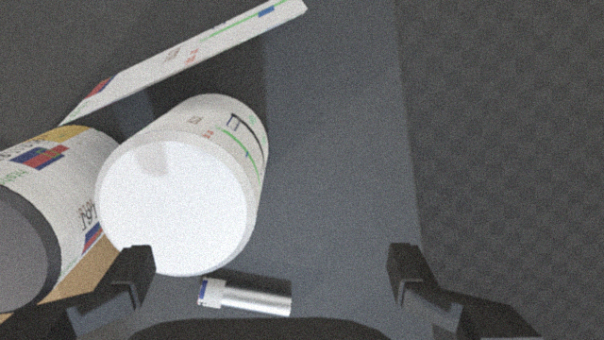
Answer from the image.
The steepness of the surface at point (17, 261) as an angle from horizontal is 0 degrees.
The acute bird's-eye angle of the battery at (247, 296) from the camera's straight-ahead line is 73 degrees.
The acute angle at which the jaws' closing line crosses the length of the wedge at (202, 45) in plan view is 24 degrees.
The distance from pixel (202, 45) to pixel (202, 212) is 10 centimetres.
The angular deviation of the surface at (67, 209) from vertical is 0 degrees.
